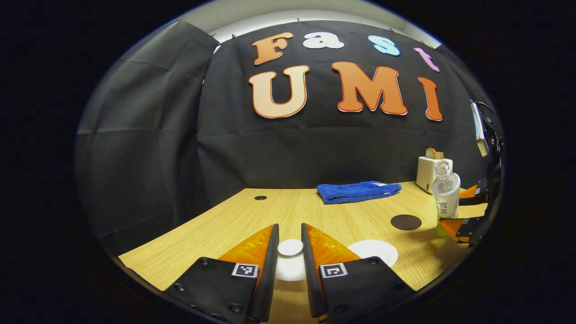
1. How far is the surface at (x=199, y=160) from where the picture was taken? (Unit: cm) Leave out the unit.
68.7
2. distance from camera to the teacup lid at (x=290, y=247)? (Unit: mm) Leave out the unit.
99
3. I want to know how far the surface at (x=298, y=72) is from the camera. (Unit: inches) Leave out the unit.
23.0
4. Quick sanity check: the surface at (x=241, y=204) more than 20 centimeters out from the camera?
Yes.
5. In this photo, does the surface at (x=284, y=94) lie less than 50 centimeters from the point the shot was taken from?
No.
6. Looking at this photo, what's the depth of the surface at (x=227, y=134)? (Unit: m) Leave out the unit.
0.718
